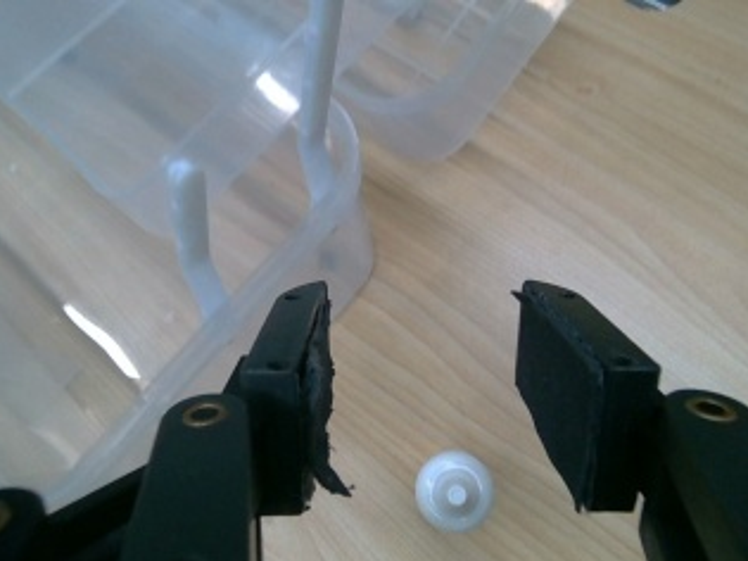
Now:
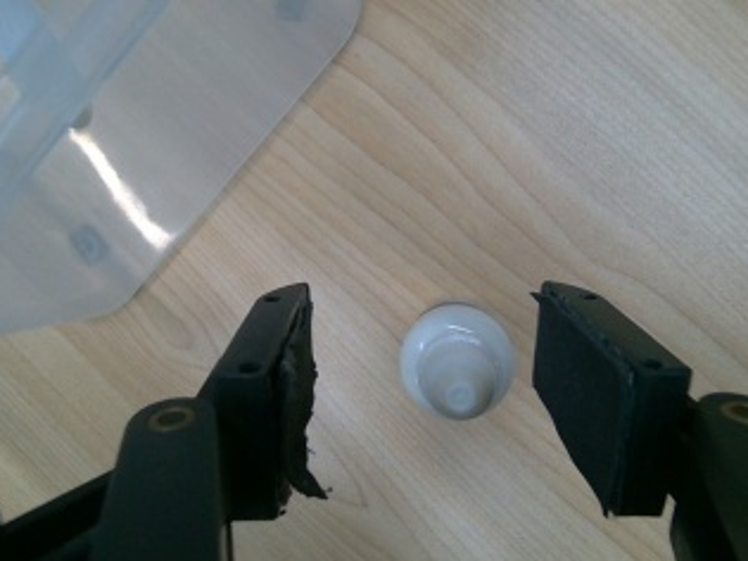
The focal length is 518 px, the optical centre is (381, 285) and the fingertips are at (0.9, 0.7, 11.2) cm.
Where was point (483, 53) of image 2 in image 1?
[454, 286]
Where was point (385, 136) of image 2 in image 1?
[393, 341]
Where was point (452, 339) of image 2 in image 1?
[449, 467]
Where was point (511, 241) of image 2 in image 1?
[486, 409]
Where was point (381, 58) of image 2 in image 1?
[388, 291]
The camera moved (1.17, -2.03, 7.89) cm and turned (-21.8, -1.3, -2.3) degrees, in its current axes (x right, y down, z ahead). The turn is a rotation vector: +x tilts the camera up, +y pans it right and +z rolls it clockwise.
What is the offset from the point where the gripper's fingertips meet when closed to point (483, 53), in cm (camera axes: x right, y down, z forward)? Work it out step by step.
Same point in image 1: (454, 286)
Lens distortion: small
With the camera's turn undone = (454, 286) rotated by (21.8, 1.3, 2.3) degrees = (476, 82)
Parallax in y = 82 - 53 = 29 px
Pixels from centre = 82 - 285 = -203 px
Depth = (focal length * move down - pixels from centre * move ahead) / parallax = (518 * (-2.03) - (-203) * 7.89) / 29 = (-1051.54 - (-1601.67)) / 29 = 550.13 / 29 = 19.0 cm
Right of the camera = (x - centre x) * depth / focal length = (483 - 381) * 19.0 / 518 = 3.7 cm
Down from the camera = (y - centre y) * depth / focal length = (53 - 285) * 19.0 / 518 = -8.5 cm
From the fingertips = (right, down, depth) - fingertips = (3.7, -8.5, 19.0) - (0.9, 0.7, 11.2) = (2.8, -9.2, 7.8) cm
Between the fingers? no
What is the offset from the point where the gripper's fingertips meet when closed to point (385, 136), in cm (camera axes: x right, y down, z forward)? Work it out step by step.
Same point in image 1: (393, 341)
Lens distortion: small
With the camera's turn undone = (393, 341) rotated by (21.8, 1.3, 2.3) degrees = (407, 141)
Parallax in x = 407 - 385 = 22 px
Pixels from centre = 407 - 381 = 26 px
Depth = (focal length * move right - pixels from centre * move ahead) / parallax = (518 * 1.17 - 26 * 7.89) / 22 = (606.06 - 205.14) / 22 = 400.92 / 22 = 18.2 cm
Right of the camera = (x - centre x) * depth / focal length = (385 - 381) * 18.2 / 518 = 0.1 cm
Down from the camera = (y - centre y) * depth / focal length = (136 - 285) * 18.2 / 518 = -5.2 cm
From the fingertips = (right, down, depth) - fingertips = (0.1, -5.2, 18.2) - (0.9, 0.7, 11.2) = (-0.8, -5.9, 7.0) cm
Between the fingers? no
